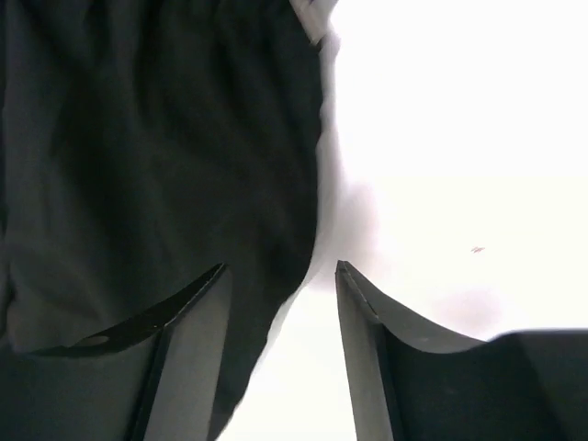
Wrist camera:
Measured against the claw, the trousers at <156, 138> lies left.
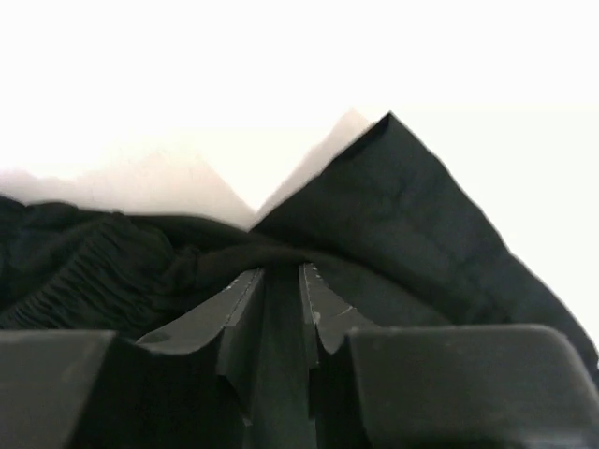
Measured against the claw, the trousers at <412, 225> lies right.
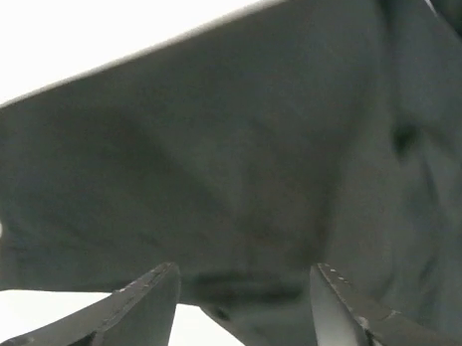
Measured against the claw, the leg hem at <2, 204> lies left.
